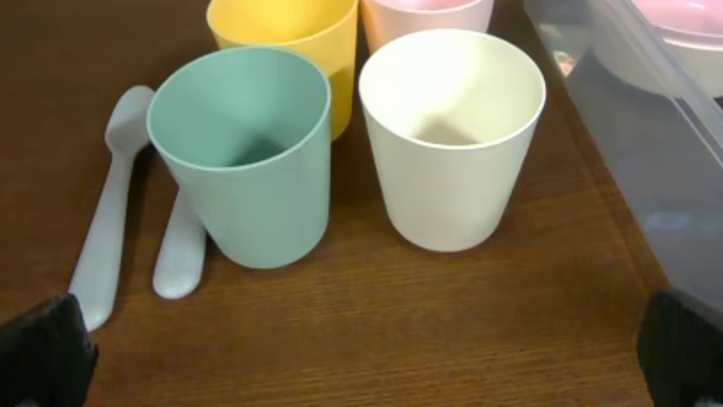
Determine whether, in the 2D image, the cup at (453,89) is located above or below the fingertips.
above
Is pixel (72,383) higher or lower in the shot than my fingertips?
lower
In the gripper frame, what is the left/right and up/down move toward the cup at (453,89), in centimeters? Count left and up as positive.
-4.0, -3.8
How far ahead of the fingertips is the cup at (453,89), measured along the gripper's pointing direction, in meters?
0.185
